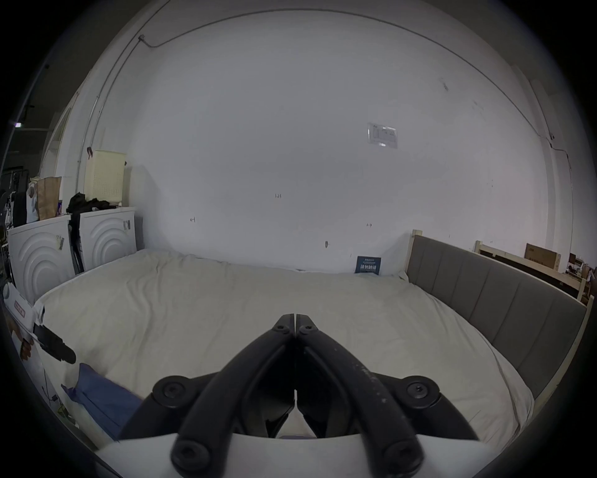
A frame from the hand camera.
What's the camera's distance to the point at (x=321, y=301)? It's 73.3 cm away.
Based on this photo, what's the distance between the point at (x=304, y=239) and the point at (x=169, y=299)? Best guess: 83.5 cm.
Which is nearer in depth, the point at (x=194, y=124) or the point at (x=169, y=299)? The point at (x=169, y=299), it seems.
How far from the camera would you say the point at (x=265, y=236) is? 114.6 cm from the camera.
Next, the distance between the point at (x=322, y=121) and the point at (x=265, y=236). Roughly 86.3 cm in a straight line.
